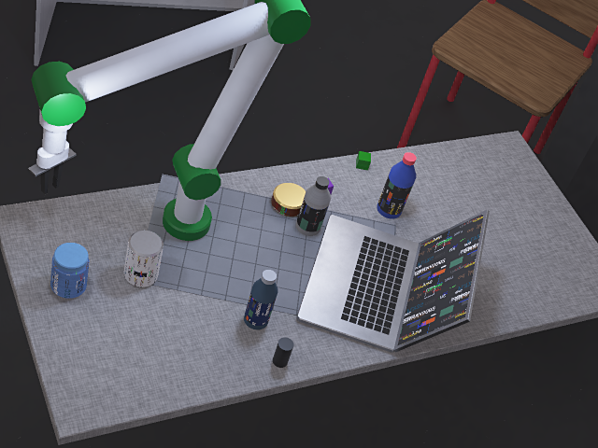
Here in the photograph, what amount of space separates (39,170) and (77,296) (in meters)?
0.292

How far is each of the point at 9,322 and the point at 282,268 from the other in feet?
3.221

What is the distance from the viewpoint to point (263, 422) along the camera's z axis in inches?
118.59

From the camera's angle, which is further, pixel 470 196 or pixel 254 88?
pixel 470 196

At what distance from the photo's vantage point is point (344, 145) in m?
3.834

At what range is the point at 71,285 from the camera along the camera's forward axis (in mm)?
2257

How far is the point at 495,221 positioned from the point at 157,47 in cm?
105.9

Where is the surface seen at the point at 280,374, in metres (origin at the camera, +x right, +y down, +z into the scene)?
(-0.038, 0.315, 2.280)

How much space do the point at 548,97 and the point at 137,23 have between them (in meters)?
1.534

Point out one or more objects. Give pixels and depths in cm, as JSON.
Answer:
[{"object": "bottle", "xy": [397, 188], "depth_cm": 257.5}, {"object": "laptop", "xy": [392, 283], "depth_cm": 249.7}]

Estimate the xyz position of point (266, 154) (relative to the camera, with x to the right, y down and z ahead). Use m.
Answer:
(-0.110, -0.237, 3.720)

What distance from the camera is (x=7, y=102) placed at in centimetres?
362.7

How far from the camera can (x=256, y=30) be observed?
208.0cm

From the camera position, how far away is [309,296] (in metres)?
2.420

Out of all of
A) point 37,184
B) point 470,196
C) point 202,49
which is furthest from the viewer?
point 37,184

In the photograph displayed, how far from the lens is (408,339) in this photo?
7.718 ft

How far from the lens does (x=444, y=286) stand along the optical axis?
7.842 ft

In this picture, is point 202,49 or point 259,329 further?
point 259,329
